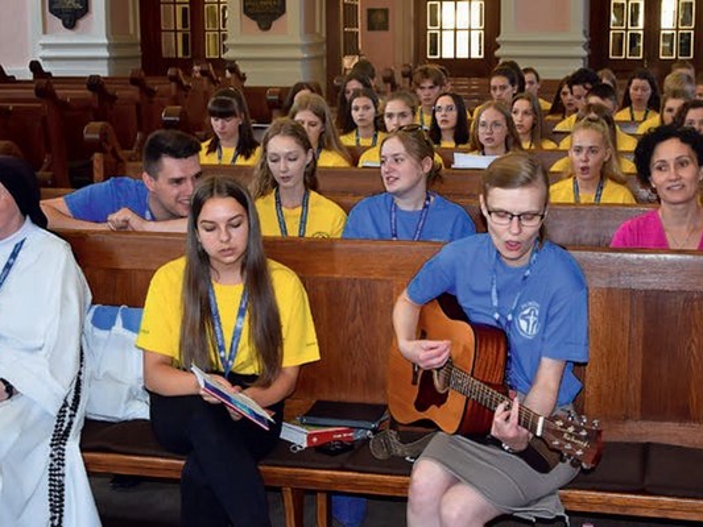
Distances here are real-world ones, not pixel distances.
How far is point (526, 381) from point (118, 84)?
10.5 m

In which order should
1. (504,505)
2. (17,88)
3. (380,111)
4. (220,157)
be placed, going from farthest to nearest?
(17,88) > (380,111) > (220,157) > (504,505)

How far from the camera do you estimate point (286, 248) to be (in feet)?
14.7

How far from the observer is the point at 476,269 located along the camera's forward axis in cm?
382

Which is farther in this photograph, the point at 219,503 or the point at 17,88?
the point at 17,88

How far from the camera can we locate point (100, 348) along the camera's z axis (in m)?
4.49

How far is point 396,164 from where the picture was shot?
16.6 ft

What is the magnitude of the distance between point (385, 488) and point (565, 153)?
3534 millimetres

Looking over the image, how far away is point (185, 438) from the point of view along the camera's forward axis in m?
3.98

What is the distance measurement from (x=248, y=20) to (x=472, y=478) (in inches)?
520

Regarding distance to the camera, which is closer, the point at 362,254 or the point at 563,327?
the point at 563,327

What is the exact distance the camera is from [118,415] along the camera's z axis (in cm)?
440

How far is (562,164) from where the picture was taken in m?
6.84

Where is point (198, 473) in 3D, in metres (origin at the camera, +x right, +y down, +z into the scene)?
(-0.43, 0.60, 3.86)

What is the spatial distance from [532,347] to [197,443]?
0.98 meters

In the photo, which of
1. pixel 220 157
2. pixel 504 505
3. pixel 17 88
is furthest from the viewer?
pixel 17 88

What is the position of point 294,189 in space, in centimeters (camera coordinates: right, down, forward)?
(-23, -30, 543)

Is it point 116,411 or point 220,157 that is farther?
point 220,157

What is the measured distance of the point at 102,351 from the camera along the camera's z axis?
448 cm

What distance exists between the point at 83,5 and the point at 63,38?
18.6 inches

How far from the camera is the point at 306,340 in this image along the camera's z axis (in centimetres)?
412

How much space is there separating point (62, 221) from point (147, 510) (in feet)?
3.69

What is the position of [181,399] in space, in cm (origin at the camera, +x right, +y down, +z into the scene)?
(-50, 40, 399)
